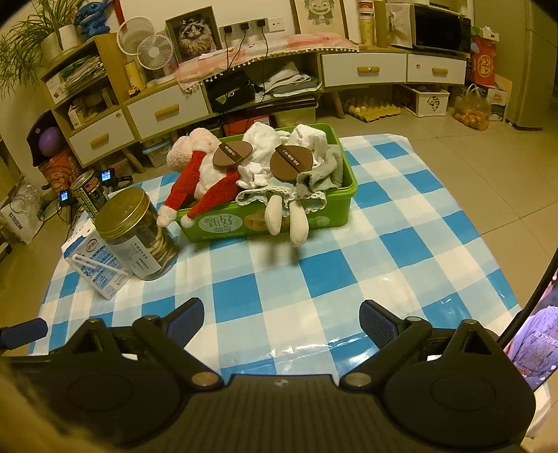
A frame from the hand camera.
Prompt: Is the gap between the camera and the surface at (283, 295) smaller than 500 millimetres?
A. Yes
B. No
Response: A

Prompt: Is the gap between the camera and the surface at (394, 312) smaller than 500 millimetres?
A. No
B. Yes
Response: B

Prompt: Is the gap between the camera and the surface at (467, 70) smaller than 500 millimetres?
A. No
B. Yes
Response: A

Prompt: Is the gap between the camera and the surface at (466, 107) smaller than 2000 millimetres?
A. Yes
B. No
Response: A

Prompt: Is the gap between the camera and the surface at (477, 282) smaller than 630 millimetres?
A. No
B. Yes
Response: B

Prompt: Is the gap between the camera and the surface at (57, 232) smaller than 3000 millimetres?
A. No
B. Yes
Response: B

